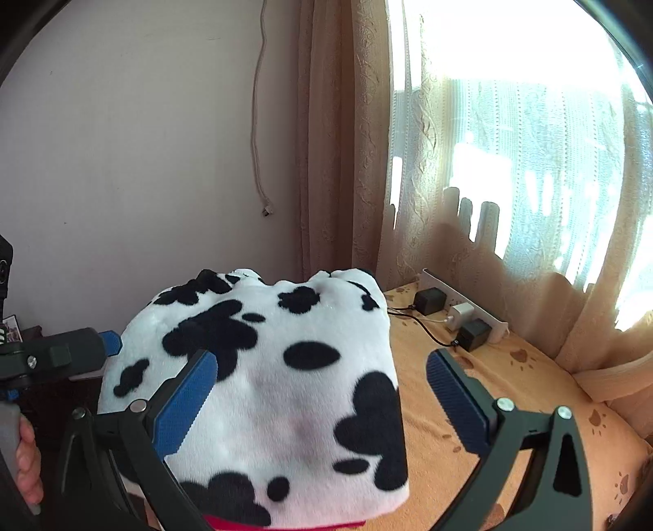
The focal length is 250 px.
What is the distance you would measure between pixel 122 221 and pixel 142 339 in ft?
2.593

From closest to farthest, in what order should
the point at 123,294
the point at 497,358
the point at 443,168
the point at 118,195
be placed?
the point at 497,358 → the point at 443,168 → the point at 118,195 → the point at 123,294

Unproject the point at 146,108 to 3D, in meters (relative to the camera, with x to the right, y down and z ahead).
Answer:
(-0.589, -0.571, 0.538)

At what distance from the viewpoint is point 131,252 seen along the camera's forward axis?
0.726 m

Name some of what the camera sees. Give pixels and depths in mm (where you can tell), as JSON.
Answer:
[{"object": "beige curtains", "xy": [408, 163], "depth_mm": 460}, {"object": "plain wall", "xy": [122, 143]}, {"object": "white power strip", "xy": [497, 327], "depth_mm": 347}, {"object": "dark nightstand", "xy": [57, 406]}]

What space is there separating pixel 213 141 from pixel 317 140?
361mm

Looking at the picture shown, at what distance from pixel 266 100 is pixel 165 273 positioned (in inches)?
29.22

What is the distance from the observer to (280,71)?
2.199ft

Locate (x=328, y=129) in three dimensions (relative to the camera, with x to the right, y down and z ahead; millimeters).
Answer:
(22, -442, 654)

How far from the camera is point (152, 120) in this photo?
571mm

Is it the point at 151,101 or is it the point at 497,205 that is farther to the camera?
the point at 151,101

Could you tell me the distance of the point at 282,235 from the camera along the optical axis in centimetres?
95.7

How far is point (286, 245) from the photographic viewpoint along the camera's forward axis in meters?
0.979

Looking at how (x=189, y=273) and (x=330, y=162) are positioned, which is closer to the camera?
(x=330, y=162)

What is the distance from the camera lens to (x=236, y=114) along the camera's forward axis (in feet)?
2.298

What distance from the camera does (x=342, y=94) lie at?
59.3cm

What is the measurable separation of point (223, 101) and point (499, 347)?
1031 millimetres

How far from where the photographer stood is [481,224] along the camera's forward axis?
0.423m
